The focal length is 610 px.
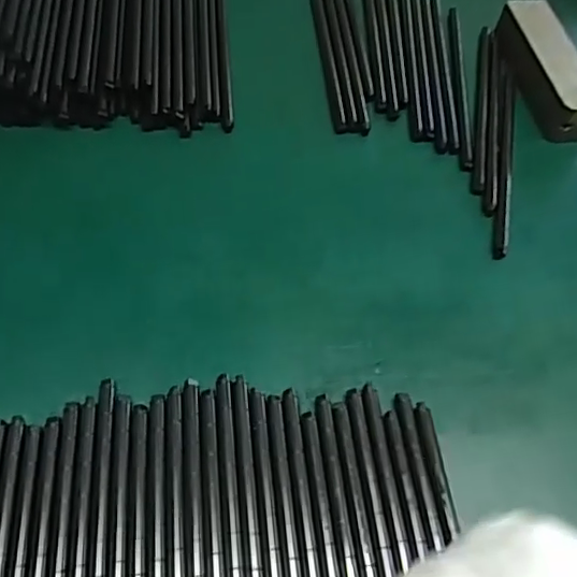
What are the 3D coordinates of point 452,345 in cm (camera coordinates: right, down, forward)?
(8.9, 3.1, 33.0)

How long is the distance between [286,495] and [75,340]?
0.137 metres

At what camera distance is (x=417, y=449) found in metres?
0.286

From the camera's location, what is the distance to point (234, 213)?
36.5 centimetres

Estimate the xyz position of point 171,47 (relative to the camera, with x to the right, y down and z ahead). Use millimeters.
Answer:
(-82, -168, 424)

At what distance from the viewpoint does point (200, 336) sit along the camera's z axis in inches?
12.48

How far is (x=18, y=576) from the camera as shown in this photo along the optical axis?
24.3cm

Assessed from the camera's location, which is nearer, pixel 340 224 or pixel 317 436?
pixel 317 436

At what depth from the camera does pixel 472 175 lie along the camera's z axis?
1.300 ft

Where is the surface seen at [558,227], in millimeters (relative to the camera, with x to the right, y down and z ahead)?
(168, -38, 382)

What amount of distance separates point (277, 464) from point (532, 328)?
0.165 metres

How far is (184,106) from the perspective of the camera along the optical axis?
1.303 feet

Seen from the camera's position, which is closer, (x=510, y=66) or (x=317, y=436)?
(x=317, y=436)

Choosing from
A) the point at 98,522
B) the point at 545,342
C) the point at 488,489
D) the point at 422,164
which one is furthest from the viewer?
the point at 422,164

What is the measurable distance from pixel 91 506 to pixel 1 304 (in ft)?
0.427

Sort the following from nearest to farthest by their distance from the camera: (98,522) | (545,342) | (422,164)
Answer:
(98,522)
(545,342)
(422,164)

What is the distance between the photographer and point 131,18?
1.420ft

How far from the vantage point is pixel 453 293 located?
348mm

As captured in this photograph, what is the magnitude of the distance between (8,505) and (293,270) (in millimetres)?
181

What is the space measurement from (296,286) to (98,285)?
4.36 inches

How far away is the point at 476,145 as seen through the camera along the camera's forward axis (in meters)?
0.409

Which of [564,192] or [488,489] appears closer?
[488,489]

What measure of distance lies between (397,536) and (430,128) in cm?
26.8
